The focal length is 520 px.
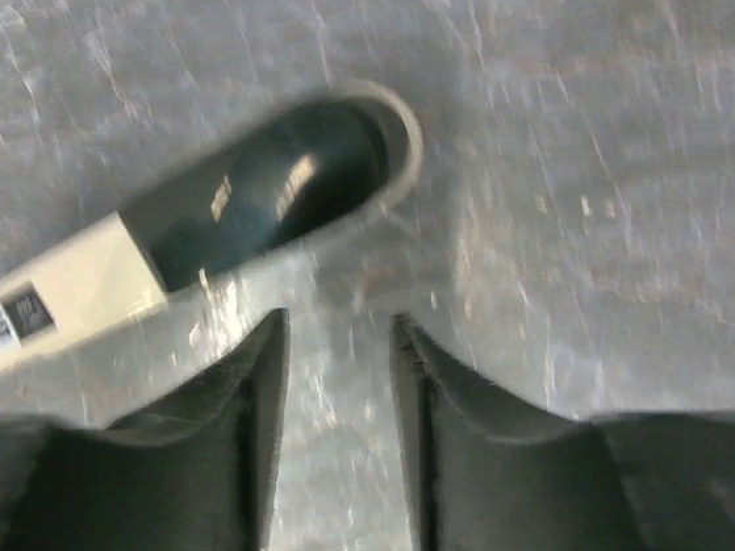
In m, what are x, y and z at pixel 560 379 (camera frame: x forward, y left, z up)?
(0.177, -0.065, -0.035)

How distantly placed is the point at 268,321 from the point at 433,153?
72 millimetres

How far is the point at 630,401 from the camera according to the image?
178 mm

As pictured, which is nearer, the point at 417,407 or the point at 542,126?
the point at 417,407

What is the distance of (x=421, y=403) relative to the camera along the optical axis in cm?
9.5

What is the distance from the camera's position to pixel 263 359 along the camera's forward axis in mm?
107

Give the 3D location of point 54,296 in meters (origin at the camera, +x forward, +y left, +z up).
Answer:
(0.132, 0.083, -0.006)

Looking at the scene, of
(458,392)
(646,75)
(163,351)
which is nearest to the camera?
(458,392)

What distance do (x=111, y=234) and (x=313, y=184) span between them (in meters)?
0.06

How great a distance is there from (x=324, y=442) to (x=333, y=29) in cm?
14.0

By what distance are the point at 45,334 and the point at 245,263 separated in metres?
0.07

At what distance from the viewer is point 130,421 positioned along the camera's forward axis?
7.4 centimetres

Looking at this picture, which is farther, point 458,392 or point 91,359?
point 91,359

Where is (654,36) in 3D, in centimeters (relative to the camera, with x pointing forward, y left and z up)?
(14.7, -8.2, 6.8)

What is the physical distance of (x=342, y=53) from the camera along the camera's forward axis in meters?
0.15

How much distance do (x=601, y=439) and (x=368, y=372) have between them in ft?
0.48

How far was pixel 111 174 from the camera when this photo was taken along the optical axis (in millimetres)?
166

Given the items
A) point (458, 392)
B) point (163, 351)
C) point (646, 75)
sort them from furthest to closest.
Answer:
point (163, 351) > point (646, 75) > point (458, 392)

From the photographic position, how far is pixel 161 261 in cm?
11.6

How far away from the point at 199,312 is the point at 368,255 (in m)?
0.06

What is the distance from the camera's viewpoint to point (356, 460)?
0.624 feet

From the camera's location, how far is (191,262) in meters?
0.11

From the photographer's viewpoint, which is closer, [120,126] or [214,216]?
[214,216]
